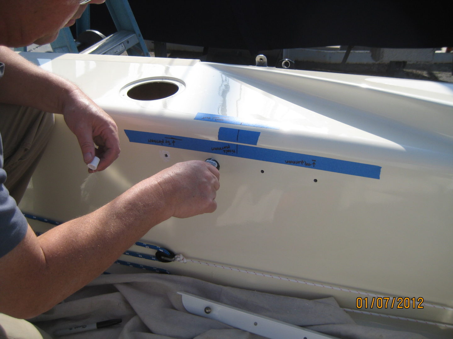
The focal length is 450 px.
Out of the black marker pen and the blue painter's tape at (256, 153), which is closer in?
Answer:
blue painter's tape
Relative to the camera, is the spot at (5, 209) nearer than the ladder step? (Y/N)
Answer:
Y
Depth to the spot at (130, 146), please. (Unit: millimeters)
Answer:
874
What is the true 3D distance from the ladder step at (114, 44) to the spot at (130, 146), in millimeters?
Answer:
866
